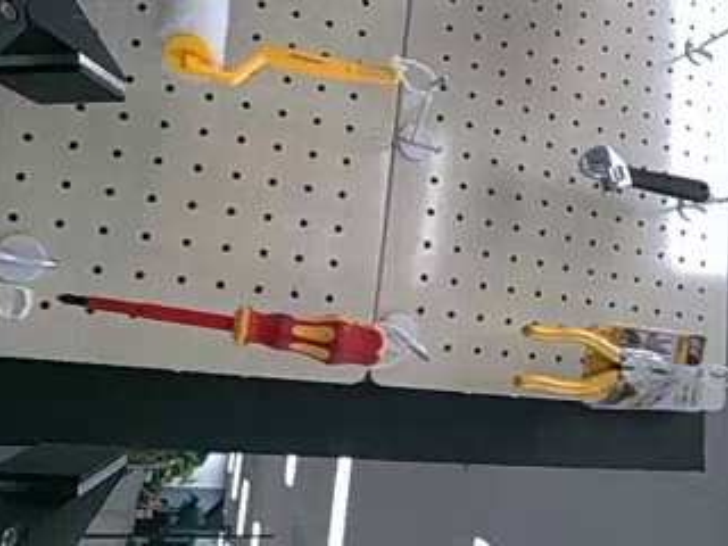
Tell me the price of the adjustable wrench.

Can't tell from the photo.

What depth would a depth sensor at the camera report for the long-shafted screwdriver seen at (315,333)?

31.4 cm

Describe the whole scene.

Several hand tools hang on a light perforated pegboard, including a paint roller with a yellow handle, a red and yellow screwdriver, an adjustable wrench and yellow-handled pliers on a card. A dark band runs along the board's edge, with a grey area and bright strips beyond it. Dark gripper-like parts show at the left edge.

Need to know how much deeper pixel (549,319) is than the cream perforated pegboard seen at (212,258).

8.6 cm

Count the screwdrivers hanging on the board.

There is one screwdriver.

